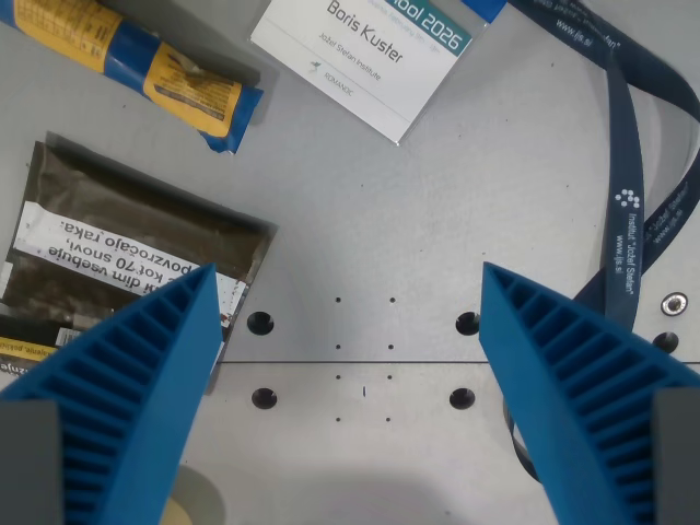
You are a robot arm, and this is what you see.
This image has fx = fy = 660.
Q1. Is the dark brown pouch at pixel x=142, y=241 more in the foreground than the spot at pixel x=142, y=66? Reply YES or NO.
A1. NO

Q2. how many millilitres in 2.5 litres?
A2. There are 2500 millilitres in 2.5 litres.

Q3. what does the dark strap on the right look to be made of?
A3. Woven fabric

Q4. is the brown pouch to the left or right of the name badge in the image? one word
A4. Left

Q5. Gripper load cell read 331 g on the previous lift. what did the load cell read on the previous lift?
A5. The load cell read 331 g on the previous lift.

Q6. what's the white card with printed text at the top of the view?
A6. A name badge

